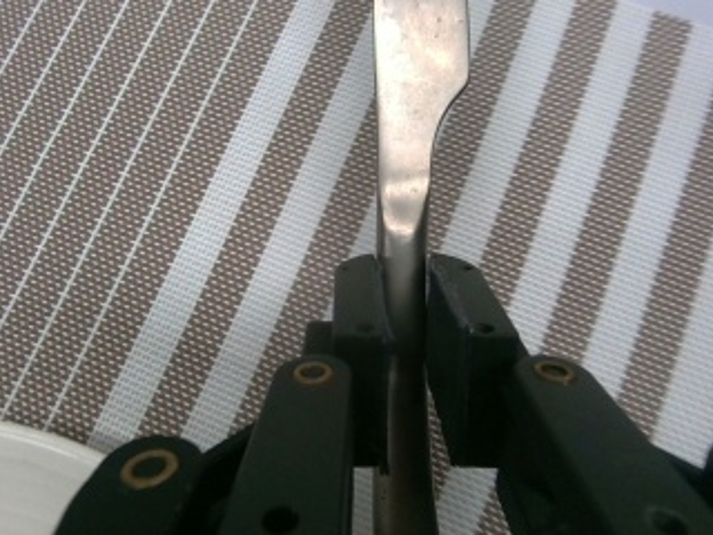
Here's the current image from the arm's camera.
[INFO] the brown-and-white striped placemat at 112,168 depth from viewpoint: 14 cm
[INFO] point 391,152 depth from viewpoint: 10 cm
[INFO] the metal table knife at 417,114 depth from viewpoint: 10 cm
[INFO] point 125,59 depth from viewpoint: 15 cm
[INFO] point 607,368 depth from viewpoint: 13 cm
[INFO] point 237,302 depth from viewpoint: 13 cm
